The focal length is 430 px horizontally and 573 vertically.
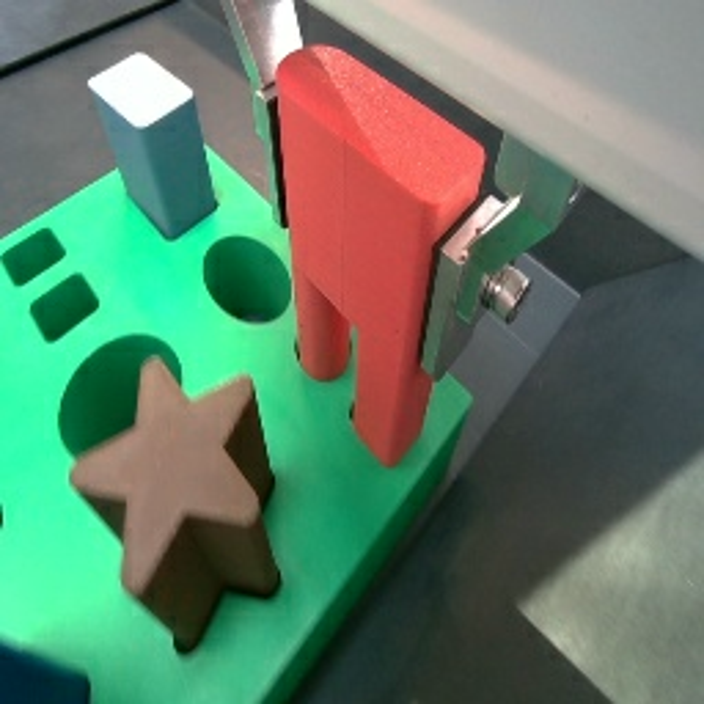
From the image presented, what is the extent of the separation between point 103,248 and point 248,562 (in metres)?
0.169

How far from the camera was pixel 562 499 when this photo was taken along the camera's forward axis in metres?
0.165

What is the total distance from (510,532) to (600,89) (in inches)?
5.50

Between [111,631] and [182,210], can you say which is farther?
[182,210]

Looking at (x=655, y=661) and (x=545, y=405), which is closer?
(x=655, y=661)

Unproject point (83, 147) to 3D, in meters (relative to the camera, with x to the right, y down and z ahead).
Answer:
(-0.220, -0.130, 0.359)

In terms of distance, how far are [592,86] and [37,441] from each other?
0.692ft

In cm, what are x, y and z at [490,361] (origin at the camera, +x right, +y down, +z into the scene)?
(8.9, 0.4, 26.1)

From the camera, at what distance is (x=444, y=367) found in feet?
0.446

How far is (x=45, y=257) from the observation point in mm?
247

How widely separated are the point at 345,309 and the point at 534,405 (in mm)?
129

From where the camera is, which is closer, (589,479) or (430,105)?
(589,479)

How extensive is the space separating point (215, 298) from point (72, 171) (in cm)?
18.9

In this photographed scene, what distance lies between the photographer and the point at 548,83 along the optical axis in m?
0.065

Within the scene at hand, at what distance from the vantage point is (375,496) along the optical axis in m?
0.170

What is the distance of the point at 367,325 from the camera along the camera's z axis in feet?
0.462

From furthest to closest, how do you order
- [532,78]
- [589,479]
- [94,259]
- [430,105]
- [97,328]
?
[430,105] > [94,259] > [97,328] > [589,479] > [532,78]

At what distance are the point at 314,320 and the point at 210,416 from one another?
0.057 m

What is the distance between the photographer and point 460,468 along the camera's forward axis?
0.229m

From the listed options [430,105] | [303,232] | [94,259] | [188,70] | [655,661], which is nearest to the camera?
[655,661]

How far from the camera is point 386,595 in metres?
0.189

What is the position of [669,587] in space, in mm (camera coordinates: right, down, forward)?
(91, 49, 119)

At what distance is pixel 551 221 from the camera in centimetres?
9.3
